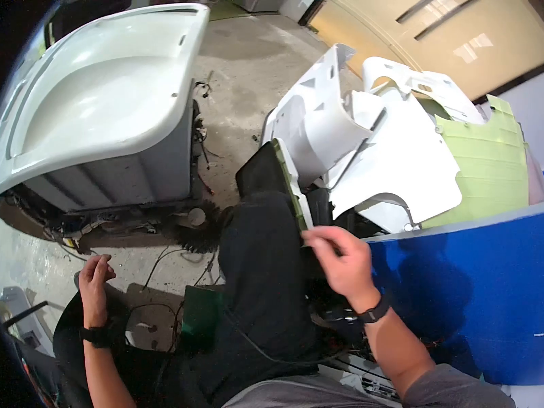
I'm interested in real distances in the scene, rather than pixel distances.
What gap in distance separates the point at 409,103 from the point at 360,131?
0.18 metres

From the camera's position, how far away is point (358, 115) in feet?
1.80

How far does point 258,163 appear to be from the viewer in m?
0.70

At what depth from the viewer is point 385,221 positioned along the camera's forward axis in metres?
0.56

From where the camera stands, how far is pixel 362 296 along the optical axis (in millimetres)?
257

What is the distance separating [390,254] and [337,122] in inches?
14.34

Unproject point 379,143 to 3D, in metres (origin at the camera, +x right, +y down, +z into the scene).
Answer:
(0.282, -0.167, 0.491)

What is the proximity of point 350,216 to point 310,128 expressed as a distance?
0.28m

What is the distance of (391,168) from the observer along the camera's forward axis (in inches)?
17.41

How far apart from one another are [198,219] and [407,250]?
2.021 ft

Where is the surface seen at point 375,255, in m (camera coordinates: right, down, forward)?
(0.294, 0.149, 0.536)

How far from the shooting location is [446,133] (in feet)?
1.13

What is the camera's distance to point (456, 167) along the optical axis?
0.31 meters

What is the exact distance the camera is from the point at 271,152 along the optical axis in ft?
2.16

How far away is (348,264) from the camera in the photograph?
0.840 feet

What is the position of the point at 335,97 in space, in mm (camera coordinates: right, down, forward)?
(150, -271, 460)

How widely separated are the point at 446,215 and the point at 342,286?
375mm
